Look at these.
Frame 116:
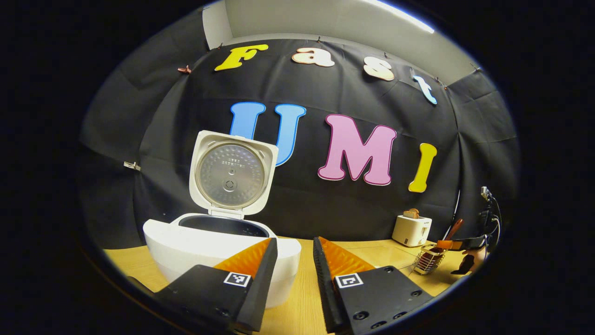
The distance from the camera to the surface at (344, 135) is 58.0 cm.
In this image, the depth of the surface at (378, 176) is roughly 58.7 cm.
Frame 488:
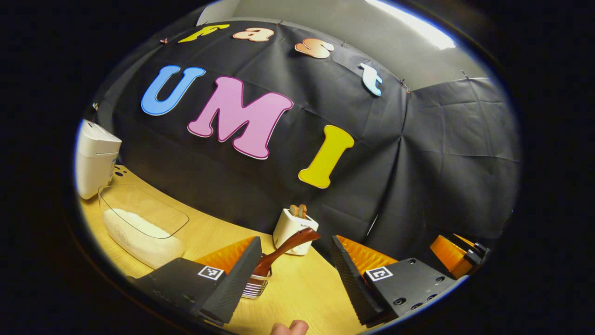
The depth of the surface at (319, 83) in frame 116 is 58.3 cm.
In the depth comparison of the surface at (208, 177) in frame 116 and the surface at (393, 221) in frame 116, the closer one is the surface at (208, 177) in frame 116.
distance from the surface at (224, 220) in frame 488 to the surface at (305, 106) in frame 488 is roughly 65.7 cm
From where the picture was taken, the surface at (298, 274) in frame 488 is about 38.8 cm away.
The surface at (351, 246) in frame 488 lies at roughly 10.9 cm from the camera.
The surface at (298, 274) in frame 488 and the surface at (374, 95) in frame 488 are 98.2 cm apart.
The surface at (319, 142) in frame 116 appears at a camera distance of 58.6 cm.
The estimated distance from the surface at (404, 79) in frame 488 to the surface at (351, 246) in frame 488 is 111.1 cm.
